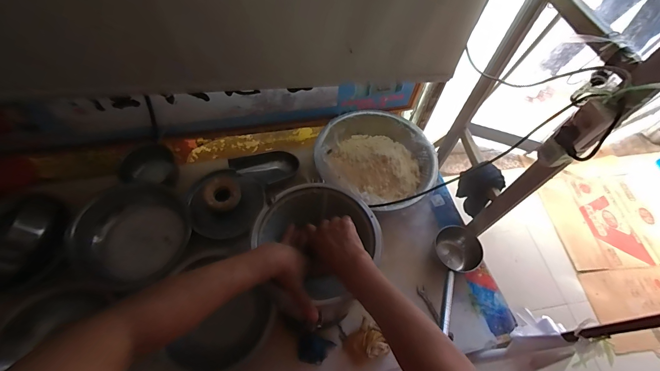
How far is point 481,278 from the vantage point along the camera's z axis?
983 millimetres

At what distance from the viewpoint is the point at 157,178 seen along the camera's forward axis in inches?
44.45

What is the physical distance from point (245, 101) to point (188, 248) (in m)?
0.479

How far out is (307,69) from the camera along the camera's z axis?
0.958 meters

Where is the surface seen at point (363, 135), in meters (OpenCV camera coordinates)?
(0.130, -0.190, 1.206)

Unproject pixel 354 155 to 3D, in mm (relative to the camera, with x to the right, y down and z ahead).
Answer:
(85, -104, 1087)

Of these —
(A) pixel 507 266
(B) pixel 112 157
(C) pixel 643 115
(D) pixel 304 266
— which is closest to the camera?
(D) pixel 304 266

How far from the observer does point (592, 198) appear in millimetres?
1746

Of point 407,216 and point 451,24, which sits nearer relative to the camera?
point 451,24

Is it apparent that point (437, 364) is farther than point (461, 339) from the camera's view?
No

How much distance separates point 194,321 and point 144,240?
0.717 m

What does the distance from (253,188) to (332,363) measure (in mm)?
554

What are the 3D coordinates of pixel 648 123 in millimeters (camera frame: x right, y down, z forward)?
(1960, -379, 1940)

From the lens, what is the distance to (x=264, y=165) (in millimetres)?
1120

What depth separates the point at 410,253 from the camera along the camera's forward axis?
1.050 m

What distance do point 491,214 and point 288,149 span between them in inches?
29.46

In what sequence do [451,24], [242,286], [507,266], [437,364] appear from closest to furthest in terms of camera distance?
[437,364] < [242,286] < [451,24] < [507,266]

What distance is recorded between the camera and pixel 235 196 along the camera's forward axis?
3.075 feet

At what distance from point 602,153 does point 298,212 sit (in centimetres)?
215.2

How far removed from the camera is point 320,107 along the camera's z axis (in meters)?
1.100

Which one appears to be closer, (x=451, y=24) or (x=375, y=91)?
(x=451, y=24)

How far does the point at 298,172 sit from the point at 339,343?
21.42 inches

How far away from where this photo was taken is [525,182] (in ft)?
2.639
